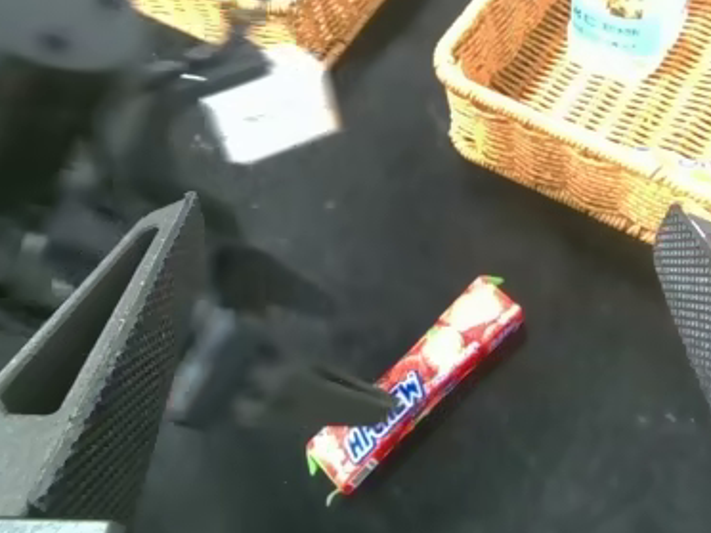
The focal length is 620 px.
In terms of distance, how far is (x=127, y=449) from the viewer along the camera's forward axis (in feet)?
0.300

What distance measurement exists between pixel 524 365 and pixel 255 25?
0.273 m

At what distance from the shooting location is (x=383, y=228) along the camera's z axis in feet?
1.221

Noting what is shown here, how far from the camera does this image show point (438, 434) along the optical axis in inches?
12.35

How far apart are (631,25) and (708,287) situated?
0.883 feet

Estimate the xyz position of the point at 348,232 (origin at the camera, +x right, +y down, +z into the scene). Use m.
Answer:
(-0.004, -0.021, 0.377)

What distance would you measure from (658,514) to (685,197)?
142 millimetres

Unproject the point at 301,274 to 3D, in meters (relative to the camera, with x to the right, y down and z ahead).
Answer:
(-0.032, 0.004, 0.372)

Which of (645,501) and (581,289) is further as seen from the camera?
(581,289)

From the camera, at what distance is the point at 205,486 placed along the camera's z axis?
33.8 centimetres

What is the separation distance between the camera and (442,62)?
32.2 cm

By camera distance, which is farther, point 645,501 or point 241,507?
point 241,507

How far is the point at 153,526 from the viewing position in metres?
0.337

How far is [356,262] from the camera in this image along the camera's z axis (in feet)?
1.205

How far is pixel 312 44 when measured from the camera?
0.416m

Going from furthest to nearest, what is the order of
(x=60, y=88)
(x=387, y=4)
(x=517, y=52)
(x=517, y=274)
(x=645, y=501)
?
(x=387, y=4)
(x=517, y=52)
(x=517, y=274)
(x=645, y=501)
(x=60, y=88)

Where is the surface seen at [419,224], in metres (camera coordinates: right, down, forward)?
(0.038, -0.025, 0.366)

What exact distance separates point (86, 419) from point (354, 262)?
290 millimetres

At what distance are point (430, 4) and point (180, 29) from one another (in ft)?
0.649

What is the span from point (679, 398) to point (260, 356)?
20.1cm

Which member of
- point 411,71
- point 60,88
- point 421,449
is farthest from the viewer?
point 411,71

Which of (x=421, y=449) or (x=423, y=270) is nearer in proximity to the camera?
(x=421, y=449)

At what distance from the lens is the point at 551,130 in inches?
11.58
